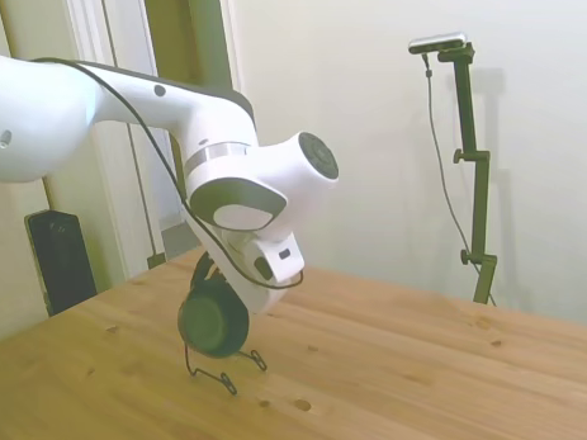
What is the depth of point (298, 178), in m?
0.567
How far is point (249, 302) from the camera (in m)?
0.707
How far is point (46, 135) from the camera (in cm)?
42.4
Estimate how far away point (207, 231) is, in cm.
72.7
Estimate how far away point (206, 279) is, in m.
0.767
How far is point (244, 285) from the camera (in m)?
0.706
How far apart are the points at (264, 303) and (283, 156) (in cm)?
22.6
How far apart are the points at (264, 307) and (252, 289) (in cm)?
2.9
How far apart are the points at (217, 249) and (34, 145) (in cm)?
34.7
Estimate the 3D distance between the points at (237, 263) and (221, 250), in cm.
3.3
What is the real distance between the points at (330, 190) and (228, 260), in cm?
20.2
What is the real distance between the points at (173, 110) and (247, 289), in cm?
27.2
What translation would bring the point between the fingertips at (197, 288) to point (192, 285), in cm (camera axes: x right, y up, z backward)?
-0.6, 0.6, 1.2
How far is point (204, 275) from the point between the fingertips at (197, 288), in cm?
5.0
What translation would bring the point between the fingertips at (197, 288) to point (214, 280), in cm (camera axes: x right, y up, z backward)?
3.5, 2.1, 5.0
